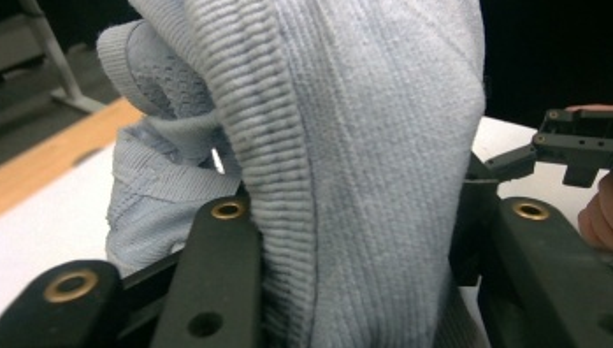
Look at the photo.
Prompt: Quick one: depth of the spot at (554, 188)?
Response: 355 millimeters

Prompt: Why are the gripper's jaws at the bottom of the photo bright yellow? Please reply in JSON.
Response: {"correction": "The gripper's jaws are not bright yellow; they are black or dark grey."}

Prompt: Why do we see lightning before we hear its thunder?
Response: Light travels much faster than sound, so the flash reaches us first.

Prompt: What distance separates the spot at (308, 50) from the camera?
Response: 66 millimeters

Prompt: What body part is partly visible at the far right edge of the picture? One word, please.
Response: Hand

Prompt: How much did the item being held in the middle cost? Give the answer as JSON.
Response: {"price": null, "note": "The photo can't show what it cost."}

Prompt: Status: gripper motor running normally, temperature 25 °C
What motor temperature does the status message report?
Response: 25 °C

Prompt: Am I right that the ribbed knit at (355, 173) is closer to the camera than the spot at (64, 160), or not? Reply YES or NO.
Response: YES

